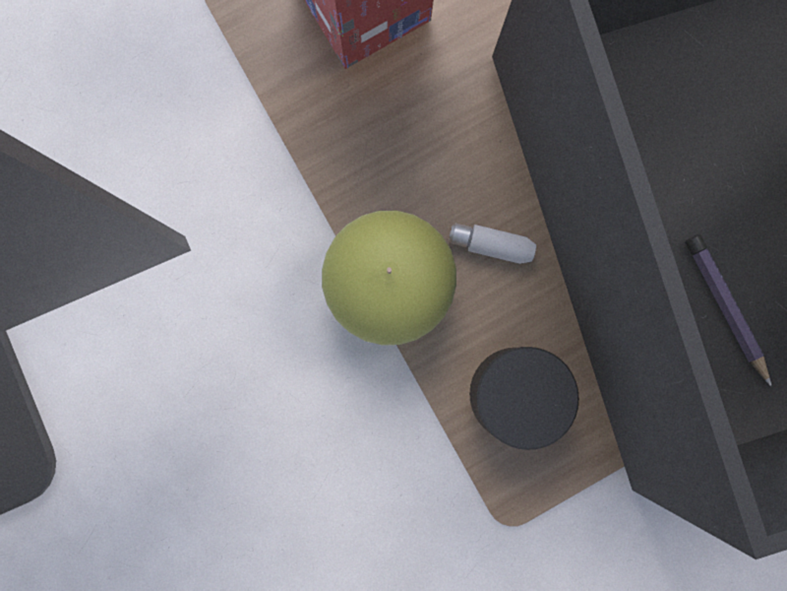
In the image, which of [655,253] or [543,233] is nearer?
[655,253]

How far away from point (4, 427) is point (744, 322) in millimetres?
477

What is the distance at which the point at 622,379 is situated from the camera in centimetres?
45.0

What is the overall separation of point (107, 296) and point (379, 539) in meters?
0.238

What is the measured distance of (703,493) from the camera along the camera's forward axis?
37.3 cm

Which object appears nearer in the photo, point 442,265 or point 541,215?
point 442,265

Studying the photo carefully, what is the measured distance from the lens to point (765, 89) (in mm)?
521

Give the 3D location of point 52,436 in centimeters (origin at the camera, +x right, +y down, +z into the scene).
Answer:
(-22.1, 9.2, 50.6)

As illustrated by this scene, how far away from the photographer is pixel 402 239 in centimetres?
44.2

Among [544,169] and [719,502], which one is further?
[544,169]

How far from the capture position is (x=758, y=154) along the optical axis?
20.37 inches

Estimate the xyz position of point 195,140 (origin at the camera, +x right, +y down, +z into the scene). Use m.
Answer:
(-0.133, -0.104, 0.522)

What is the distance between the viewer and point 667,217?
0.514 metres

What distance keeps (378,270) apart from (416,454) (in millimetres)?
139

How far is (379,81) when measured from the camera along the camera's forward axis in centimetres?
52.2

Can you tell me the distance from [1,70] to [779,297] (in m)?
0.538

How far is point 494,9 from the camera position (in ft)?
1.728

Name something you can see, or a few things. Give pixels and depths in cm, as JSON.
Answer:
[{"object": "cylinder", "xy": [524, 397], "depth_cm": 46.3}, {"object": "plug", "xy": [493, 242], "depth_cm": 49.7}]
